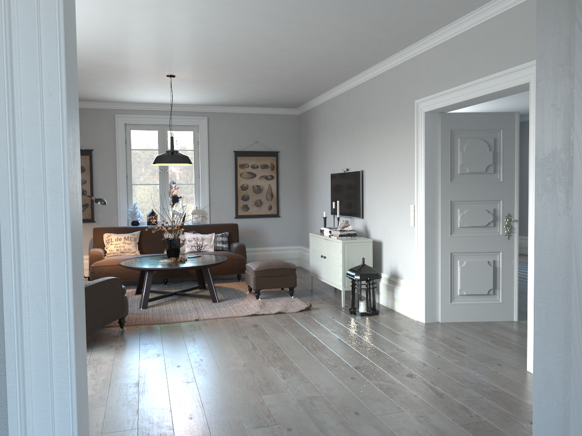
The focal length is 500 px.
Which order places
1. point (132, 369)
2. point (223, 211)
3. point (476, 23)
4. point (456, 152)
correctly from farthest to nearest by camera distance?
point (223, 211) → point (456, 152) → point (476, 23) → point (132, 369)

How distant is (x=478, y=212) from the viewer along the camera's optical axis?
16.2 feet

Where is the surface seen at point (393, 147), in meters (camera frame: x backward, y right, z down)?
(-5.54, 1.12, -0.74)

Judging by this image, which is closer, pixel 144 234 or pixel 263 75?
pixel 263 75

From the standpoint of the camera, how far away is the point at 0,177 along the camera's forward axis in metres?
1.05

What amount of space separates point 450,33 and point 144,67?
331cm

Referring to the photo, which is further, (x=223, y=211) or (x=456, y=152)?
(x=223, y=211)

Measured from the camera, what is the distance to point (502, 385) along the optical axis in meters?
3.38

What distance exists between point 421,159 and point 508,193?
3.02 feet

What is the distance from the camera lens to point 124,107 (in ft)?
26.0

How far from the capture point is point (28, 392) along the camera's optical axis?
109cm

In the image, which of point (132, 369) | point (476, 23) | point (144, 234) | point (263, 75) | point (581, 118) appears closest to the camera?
point (581, 118)

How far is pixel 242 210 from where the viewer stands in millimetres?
8539

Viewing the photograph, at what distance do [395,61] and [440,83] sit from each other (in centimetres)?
89

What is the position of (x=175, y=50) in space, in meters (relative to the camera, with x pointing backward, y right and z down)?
(-5.02, -1.15, -1.64)

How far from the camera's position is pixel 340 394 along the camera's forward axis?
325 cm

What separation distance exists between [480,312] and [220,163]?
494 cm

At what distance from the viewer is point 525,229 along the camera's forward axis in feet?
33.0

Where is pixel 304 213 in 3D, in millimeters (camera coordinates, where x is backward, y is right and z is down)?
(-8645, 229, -27)

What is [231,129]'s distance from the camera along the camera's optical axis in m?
8.45

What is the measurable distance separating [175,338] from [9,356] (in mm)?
3615

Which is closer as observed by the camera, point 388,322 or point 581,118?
point 581,118

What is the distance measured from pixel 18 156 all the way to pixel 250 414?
2346 millimetres
